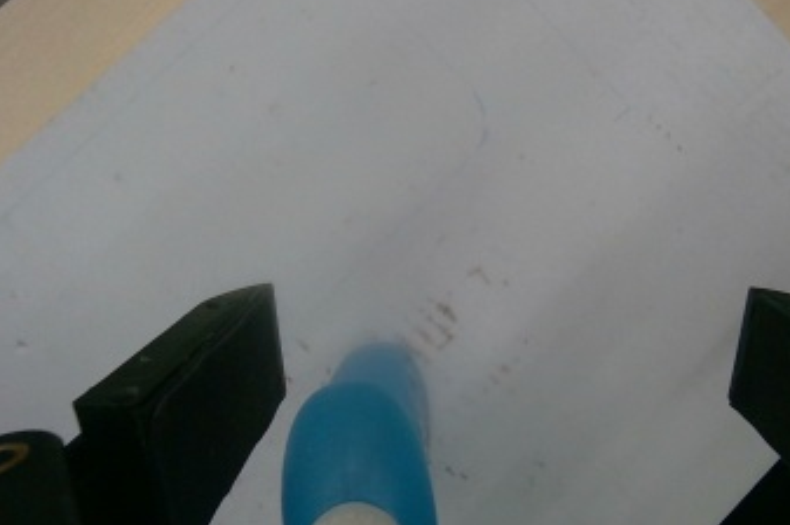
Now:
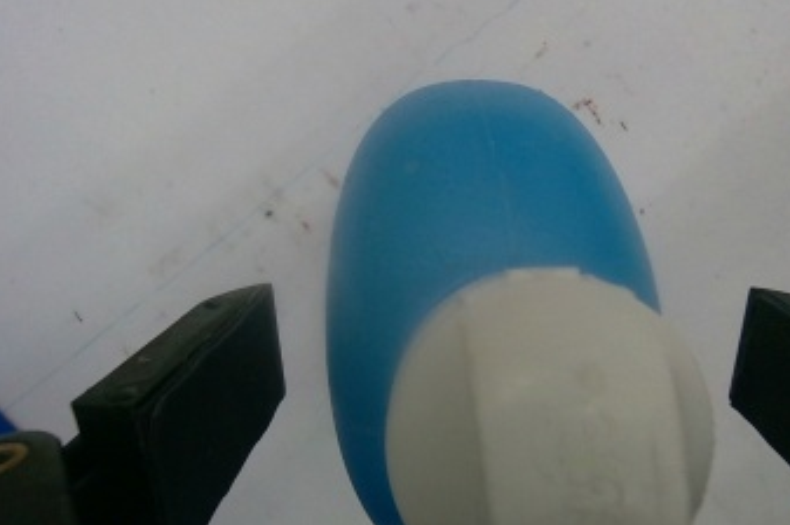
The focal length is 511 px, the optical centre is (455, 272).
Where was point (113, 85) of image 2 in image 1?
[151, 299]
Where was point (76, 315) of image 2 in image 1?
hidden
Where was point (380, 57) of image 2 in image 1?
[329, 257]
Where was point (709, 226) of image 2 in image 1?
[576, 344]
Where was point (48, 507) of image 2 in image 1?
on the gripper
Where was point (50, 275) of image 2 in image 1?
hidden
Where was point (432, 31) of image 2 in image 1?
[363, 235]
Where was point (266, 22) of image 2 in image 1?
[249, 244]
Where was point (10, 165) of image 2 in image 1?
[87, 361]
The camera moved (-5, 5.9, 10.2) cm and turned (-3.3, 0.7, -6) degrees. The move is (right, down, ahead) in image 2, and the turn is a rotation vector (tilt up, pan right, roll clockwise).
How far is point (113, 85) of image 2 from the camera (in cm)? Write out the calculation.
In image 1: (151, 299)
Lens distortion: small
With the camera's turn undone = (151, 299) rotated by (3.3, -0.7, 6) degrees = (143, 237)
Disparity in y = 237 - 85 = 152 px
Pixels from centre = 237 - 272 = -35 px
Depth = (focal length * move down - pixels from centre * move ahead) / disparity = (511 * 5.9 - (-35) * 10.2) / 152 = (3014.9 - (-357)) / 152 = 3371.9 / 152 = 22.2 cm
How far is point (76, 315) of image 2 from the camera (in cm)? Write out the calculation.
In image 1: hidden, so can't triangulate
Depth: about 22.1 cm
